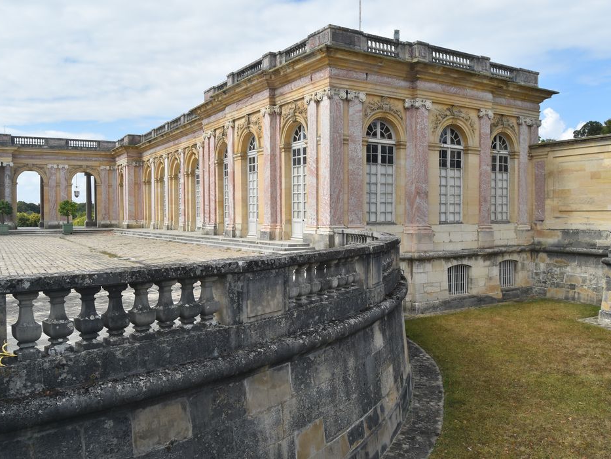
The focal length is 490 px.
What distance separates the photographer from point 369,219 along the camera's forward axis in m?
15.4

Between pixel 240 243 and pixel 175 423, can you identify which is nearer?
pixel 175 423

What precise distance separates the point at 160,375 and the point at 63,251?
51.9 feet

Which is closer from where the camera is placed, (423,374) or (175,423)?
(175,423)

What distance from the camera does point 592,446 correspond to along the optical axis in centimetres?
656

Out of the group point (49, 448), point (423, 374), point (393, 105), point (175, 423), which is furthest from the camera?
point (393, 105)

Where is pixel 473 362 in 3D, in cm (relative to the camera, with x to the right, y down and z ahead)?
(333, 264, 985)

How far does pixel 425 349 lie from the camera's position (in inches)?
431

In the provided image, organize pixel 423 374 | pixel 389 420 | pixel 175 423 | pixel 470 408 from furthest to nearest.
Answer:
pixel 423 374 → pixel 470 408 → pixel 389 420 → pixel 175 423

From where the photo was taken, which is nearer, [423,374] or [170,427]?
[170,427]

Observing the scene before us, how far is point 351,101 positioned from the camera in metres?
14.4

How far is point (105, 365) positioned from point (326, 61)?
40.0 ft

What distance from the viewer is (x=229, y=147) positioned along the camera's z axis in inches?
762

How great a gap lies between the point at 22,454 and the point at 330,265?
3360 millimetres

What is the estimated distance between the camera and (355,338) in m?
5.68

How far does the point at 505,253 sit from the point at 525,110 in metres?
5.60

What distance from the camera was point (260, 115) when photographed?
17.3 m

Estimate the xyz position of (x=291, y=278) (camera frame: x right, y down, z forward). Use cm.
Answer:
(-14, 47, 477)

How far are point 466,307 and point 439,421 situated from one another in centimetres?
954

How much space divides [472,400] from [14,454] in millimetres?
6807

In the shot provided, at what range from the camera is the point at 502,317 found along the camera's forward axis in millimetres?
14537

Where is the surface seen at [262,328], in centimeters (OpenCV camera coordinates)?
(-37, 86, 425)

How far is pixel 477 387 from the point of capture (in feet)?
27.9
